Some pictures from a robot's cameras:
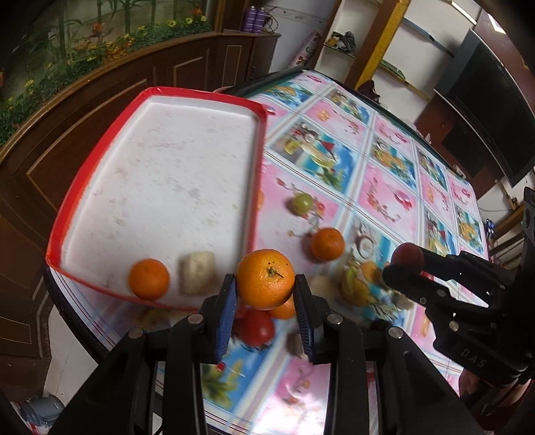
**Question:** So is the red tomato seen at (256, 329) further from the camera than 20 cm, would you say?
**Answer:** No

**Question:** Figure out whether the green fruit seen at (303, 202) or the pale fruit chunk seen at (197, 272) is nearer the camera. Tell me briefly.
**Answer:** the pale fruit chunk

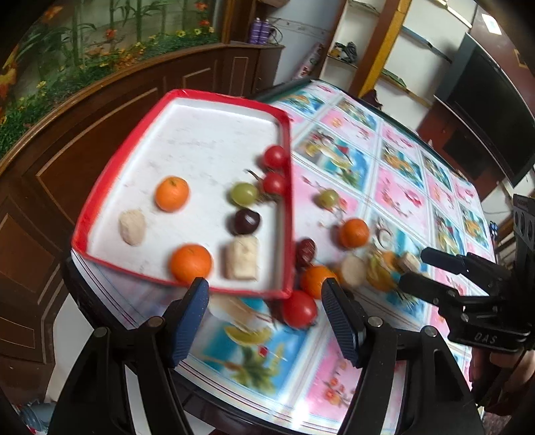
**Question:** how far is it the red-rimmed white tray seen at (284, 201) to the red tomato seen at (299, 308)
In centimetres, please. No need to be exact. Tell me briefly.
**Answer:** Around 11 cm, point to point.

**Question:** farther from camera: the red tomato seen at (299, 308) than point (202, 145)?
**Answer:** No

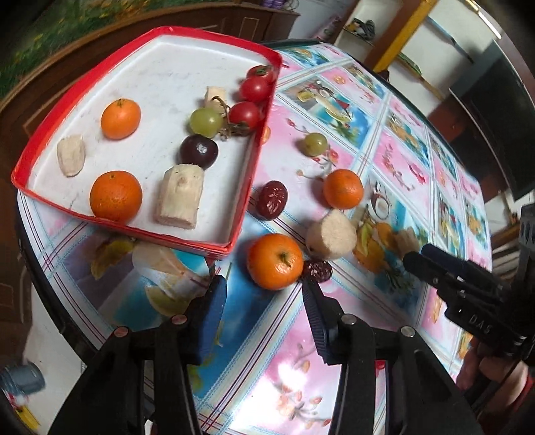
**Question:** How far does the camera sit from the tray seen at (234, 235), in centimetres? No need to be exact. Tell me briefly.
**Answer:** Estimated at 11 cm.

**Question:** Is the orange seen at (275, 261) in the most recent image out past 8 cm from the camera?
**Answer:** Yes

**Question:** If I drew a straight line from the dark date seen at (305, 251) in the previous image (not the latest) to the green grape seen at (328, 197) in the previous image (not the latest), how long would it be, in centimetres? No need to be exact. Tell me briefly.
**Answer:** Approximately 8 cm.

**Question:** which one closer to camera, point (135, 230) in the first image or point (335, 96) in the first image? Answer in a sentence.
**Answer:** Point (135, 230) in the first image is closest.

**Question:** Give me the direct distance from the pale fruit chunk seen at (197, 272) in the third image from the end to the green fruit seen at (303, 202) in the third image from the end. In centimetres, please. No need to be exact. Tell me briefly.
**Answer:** About 13 cm.

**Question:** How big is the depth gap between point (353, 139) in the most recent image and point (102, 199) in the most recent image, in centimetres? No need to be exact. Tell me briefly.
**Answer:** About 14 cm further away.

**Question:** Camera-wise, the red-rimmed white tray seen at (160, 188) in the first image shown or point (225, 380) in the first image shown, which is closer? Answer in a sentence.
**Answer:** Point (225, 380) in the first image shown is closest.

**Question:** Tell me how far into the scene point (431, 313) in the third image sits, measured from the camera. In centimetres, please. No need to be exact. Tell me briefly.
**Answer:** Estimated at 17 cm.

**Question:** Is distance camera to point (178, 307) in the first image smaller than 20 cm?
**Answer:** Yes

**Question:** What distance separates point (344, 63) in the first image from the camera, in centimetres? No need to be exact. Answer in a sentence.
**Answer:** I'd say 104 cm.

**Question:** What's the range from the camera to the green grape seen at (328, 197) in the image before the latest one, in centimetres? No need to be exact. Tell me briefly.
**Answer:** Roughly 24 cm from the viewpoint.

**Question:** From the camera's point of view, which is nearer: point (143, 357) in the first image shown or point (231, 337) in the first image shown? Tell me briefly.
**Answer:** Going with point (143, 357) in the first image shown.

